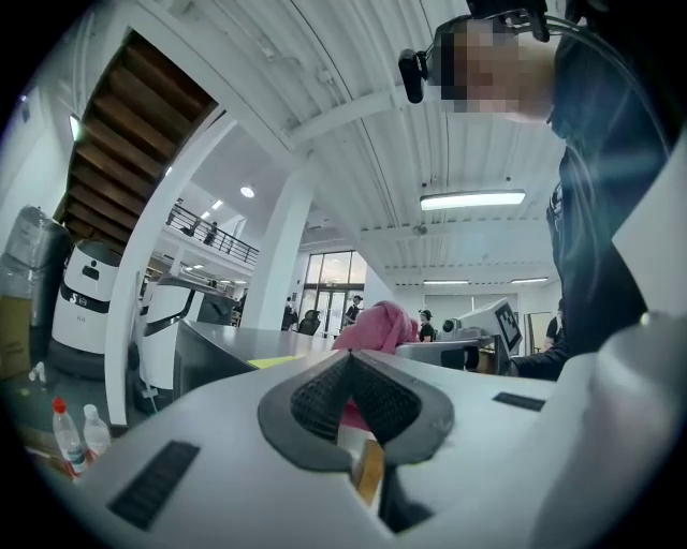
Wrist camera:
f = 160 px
- I want to know how far the cloth at (376, 325) is from the camera.
- 0.15 metres.
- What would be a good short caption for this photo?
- A gripper's-eye view of a busy white-walled workspace.
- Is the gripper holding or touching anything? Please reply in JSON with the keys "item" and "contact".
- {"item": "pink cloth just beyond the fingertips", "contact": "unclear from this view"}
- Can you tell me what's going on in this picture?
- A fisheye view looks past a gripper's two dark jaws toward a bunched pink cloth in a bright, open indoor space, with a person standing close by on the right and others in the background.
- Estimate how far from the lens the spot at (383, 150) is.
- 1.44 metres.
- The spot at (339, 133) — depth?
- 1.31 metres.
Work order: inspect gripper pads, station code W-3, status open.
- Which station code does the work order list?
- The work order lists station code W-3.
